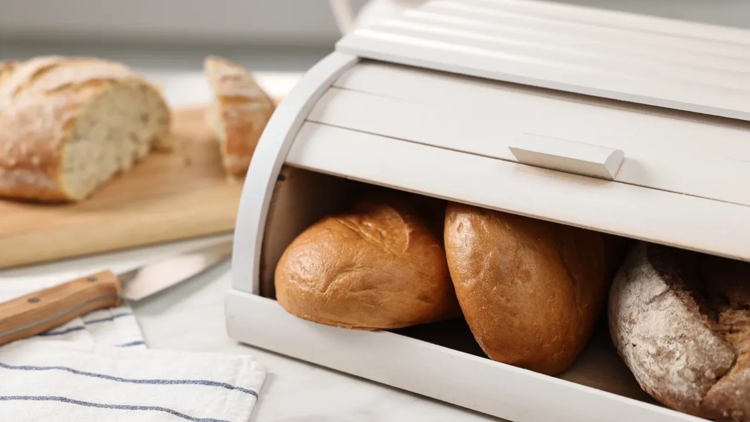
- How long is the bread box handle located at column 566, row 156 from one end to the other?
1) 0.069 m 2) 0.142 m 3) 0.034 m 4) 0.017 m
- 1) 0.069 m
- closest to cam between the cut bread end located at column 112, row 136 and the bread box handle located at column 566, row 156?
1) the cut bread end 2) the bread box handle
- 2) the bread box handle
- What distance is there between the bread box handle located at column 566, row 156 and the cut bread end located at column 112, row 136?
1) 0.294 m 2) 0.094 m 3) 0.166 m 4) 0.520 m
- 4) 0.520 m
